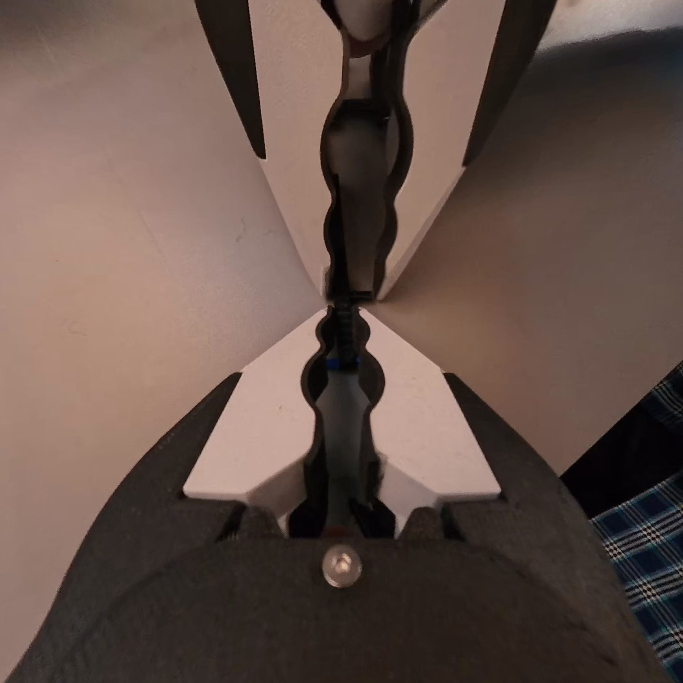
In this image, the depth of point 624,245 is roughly 173 millimeters.
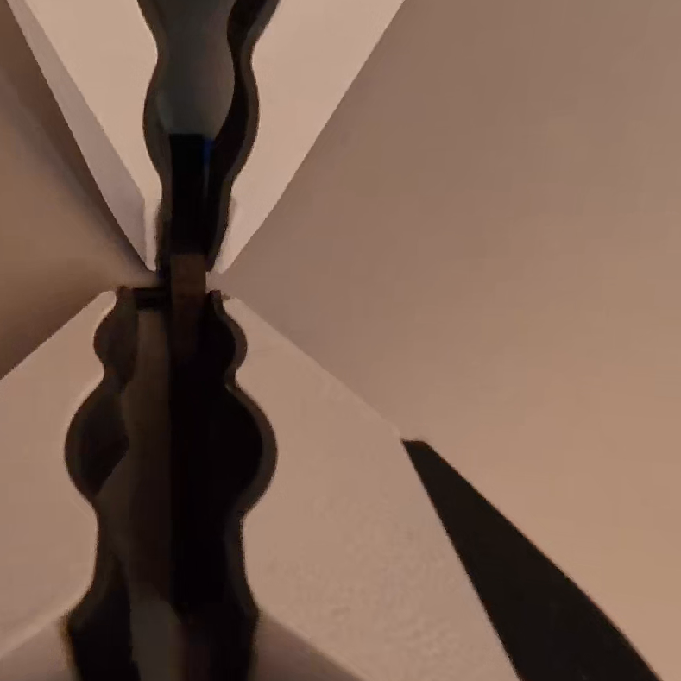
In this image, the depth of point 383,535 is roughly 83 millimeters.
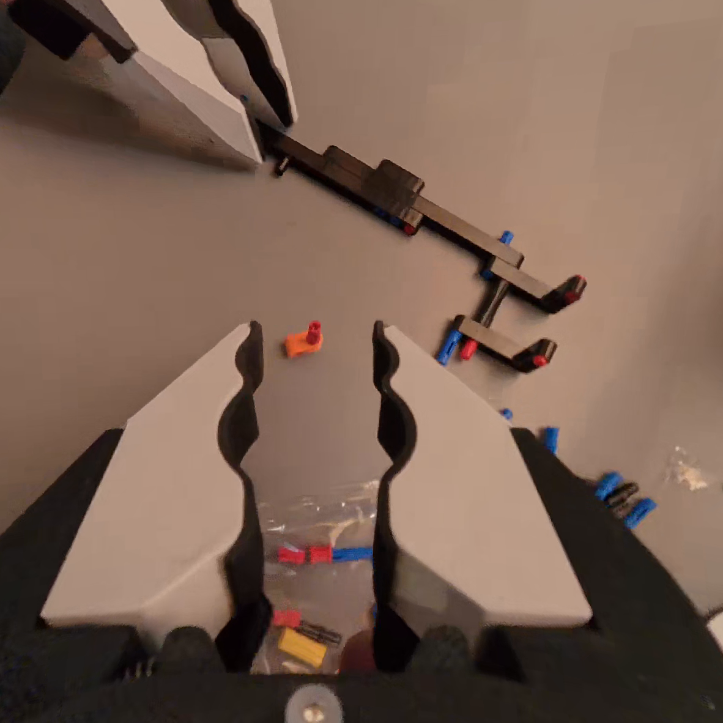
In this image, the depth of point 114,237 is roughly 205 millimeters.
